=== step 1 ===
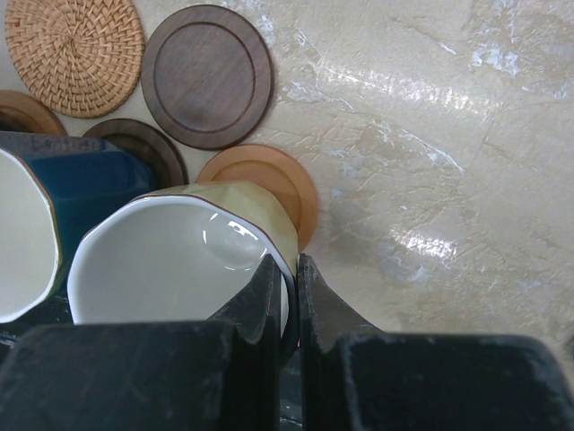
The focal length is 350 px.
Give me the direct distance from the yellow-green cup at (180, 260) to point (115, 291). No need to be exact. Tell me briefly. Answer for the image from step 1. Approximately 4 centimetres.
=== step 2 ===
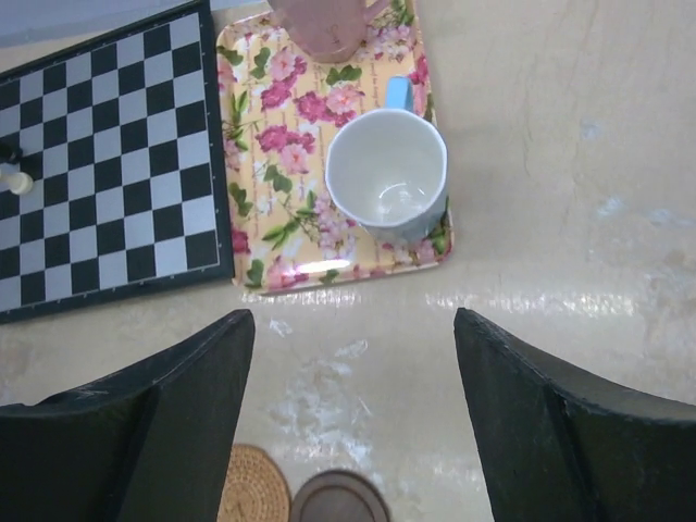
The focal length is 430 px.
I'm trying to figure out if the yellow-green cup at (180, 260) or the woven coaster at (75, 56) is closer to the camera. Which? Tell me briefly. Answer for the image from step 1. Looks like the yellow-green cup.
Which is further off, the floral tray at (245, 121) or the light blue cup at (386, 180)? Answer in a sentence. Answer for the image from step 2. The floral tray, it's more distant.
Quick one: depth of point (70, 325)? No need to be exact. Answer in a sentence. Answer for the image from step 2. Point (70, 325) sits about 47 centimetres away.
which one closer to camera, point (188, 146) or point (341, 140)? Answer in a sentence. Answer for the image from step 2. It's point (341, 140).
